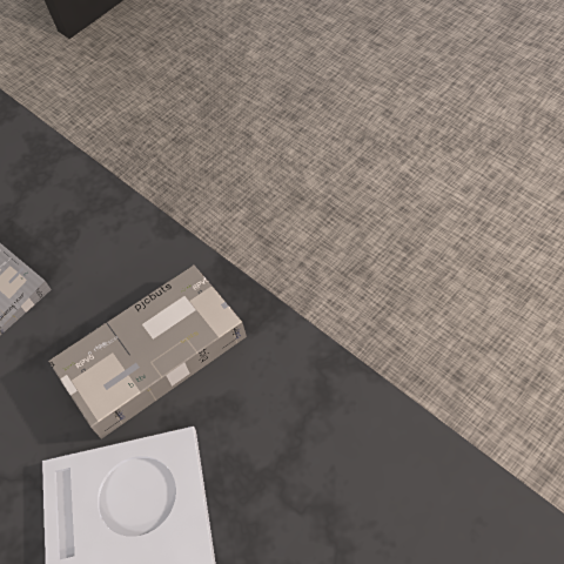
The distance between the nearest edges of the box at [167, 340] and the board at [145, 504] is 9mm.
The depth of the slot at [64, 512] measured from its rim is 3mm.
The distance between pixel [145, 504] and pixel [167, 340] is 105mm.
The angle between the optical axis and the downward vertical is 32 degrees.
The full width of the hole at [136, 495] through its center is 49mm.
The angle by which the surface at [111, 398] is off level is 0 degrees.
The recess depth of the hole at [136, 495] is 4mm.
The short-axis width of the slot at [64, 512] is 10mm.
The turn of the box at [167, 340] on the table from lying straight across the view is 37 degrees.
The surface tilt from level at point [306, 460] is 0 degrees.
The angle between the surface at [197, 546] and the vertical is 90 degrees.
